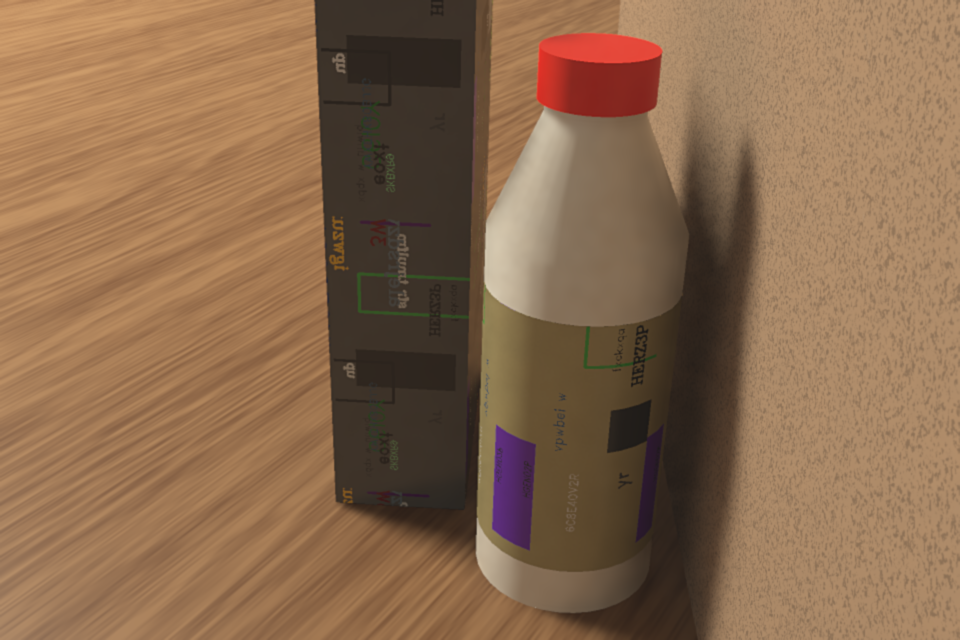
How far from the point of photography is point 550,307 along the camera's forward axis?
0.904ft

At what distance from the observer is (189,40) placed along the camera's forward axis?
0.910 meters

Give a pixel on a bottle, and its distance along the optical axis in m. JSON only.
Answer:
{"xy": [579, 334], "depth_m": 0.277}

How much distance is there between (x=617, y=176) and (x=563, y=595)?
0.123 meters

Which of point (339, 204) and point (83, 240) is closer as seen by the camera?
point (339, 204)

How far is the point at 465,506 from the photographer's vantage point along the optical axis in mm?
362

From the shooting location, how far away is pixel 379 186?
310 mm

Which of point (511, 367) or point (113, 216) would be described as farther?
point (113, 216)

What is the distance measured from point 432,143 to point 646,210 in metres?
0.066

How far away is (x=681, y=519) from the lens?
0.345 metres

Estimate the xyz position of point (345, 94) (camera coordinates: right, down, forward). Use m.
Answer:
(-0.036, -0.061, 0.298)

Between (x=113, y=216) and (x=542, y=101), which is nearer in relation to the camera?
(x=542, y=101)

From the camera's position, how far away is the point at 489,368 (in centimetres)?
30.0

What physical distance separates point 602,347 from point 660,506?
0.105 m

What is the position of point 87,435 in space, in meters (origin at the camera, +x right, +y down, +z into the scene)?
(-0.139, 0.041, 0.393)

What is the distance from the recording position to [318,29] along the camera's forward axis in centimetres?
29.1

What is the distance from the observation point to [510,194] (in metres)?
0.281

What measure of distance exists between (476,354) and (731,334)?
0.124m
